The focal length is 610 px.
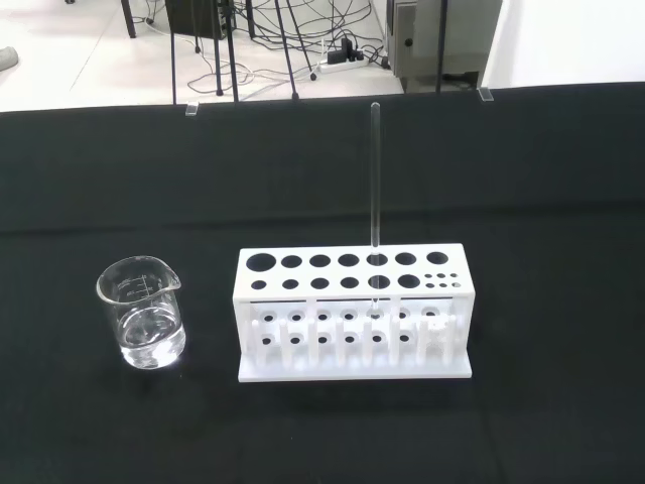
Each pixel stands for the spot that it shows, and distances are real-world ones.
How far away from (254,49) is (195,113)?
2196mm

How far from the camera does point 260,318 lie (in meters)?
0.611

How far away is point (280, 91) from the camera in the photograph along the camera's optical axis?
2.753 m

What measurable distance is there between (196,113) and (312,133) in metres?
0.211

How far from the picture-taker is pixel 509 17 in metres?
1.749

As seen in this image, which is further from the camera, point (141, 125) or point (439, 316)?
point (141, 125)

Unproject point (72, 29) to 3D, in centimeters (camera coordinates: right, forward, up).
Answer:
(-133.8, 328.5, 112.9)

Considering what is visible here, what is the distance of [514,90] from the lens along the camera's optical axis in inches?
42.04

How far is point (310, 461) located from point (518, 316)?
0.913 ft

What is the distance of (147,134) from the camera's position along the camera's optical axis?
0.988 m

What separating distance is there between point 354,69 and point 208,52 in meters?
0.733

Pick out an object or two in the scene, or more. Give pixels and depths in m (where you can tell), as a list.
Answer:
- small glass beaker [142, 313]
- thin clear glass rod [375, 187]
- white test tube rack [354, 311]: 0.607 m

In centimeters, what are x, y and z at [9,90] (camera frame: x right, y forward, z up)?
(-140.7, 276.9, 68.2)

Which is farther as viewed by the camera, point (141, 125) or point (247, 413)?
point (141, 125)

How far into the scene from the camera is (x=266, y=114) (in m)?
1.029

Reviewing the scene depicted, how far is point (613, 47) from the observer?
1346mm

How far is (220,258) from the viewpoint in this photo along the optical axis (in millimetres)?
755

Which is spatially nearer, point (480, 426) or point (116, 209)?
point (480, 426)
